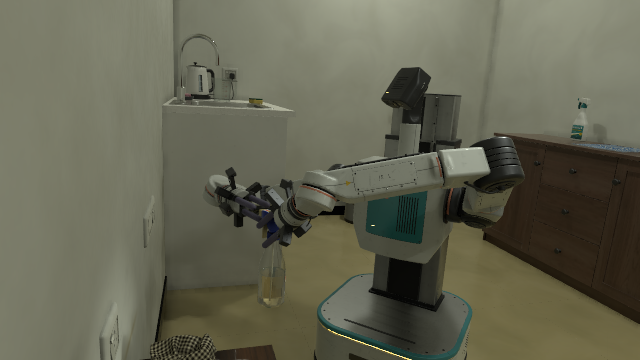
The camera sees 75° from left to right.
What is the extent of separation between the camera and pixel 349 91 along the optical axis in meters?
3.330

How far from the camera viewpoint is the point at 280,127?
2.063 meters

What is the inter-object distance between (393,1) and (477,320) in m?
2.435

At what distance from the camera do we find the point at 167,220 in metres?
2.010

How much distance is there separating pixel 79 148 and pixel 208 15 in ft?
8.710

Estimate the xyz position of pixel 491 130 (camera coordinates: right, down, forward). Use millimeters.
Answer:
(1484, -428, 3622)

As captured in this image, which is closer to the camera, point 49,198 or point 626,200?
point 49,198

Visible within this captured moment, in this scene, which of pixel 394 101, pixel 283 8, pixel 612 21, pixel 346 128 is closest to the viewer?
pixel 394 101

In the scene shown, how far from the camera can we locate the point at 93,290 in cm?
63.1

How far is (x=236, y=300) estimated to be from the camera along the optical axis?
202.9 cm

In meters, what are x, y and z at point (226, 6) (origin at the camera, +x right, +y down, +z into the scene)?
(-0.658, -1.220, 2.945)

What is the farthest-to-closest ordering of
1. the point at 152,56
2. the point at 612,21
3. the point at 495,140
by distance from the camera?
the point at 612,21
the point at 152,56
the point at 495,140

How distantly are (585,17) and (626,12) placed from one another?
0.925 feet

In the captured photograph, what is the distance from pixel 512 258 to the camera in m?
2.790

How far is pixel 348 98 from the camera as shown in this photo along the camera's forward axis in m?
3.340

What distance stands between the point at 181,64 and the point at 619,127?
2572 mm

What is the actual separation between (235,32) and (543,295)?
8.478 ft

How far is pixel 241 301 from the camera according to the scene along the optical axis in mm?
2023

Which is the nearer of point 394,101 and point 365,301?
point 394,101

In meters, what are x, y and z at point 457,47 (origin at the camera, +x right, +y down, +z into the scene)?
(1.152, -1.110, 3.507)

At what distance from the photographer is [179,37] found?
2.905 metres

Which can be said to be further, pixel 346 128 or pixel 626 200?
pixel 346 128

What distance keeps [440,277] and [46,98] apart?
1403mm
